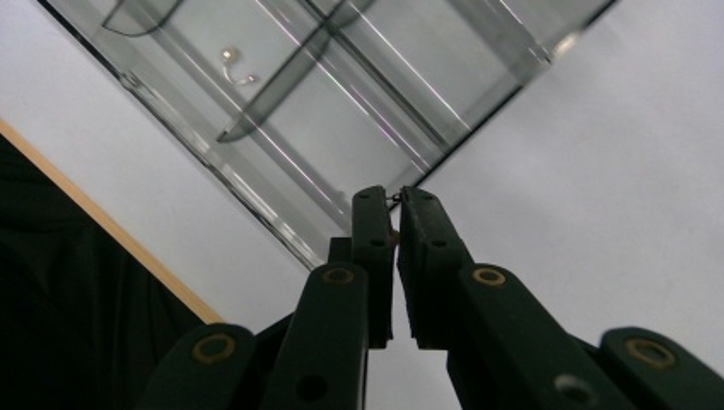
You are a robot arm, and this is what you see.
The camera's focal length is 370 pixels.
1. distance from camera to the box located at column 359, row 110?
~15.4 cm
2. Checking: how far is the spot at column 673, row 291 from my camera right now?
~15.7 cm
